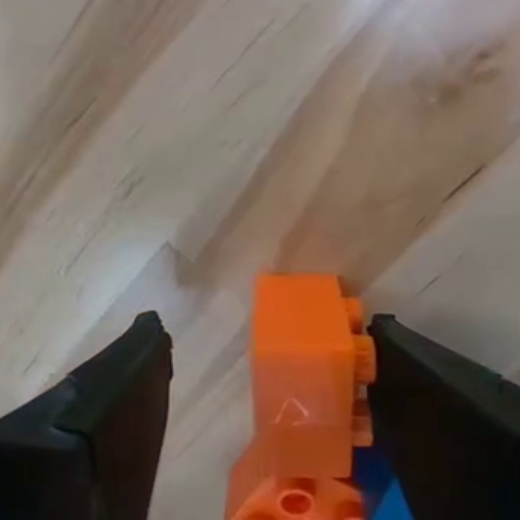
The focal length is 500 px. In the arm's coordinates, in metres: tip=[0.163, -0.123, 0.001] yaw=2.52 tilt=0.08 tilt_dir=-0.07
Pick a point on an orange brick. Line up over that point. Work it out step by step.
Orange brick: at (305, 370)
Going straight down, the gripper lands at: (270, 335)
Offset right in the picture ≈ 0.006 m
Offset up in the picture ≈ 0.004 m
Picture right, in the arm's axes = (cos(yaw), sin(yaw)) = (cos(2.52), sin(2.52)) = (-0.813, 0.582)
Picture up, in the arm's axes = (-sin(yaw), cos(yaw)) = (-0.582, -0.813)
Move = offset right × picture right + offset up × picture up = 0.006 × (-0.813, 0.582) + 0.004 × (-0.582, -0.813) = (-0.007, 0.000) m
Goal = tip + move = (0.163, -0.123) + (-0.007, 0.000) = (0.156, -0.123) m
Length of the move = √((-0.007)² + 0.000²) = 0.007 m
Lined up before moving (within 0.02 m)? 0.007 < 0.02, so yes
